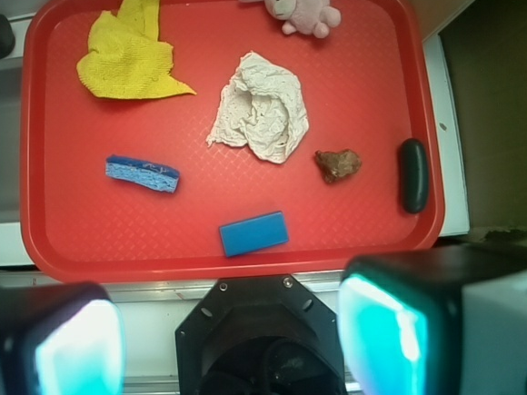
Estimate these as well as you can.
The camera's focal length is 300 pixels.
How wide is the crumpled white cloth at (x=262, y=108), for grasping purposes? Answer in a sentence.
I'd say 0.088 metres.
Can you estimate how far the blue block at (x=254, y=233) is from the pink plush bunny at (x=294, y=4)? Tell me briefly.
Just about 0.223 metres.
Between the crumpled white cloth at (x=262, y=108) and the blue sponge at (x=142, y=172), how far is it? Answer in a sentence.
That's roughly 0.123 metres.
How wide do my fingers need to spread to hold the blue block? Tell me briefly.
Roughly 0.029 metres.
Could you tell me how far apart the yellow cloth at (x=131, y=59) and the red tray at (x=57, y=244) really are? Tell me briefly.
approx 0.189 metres
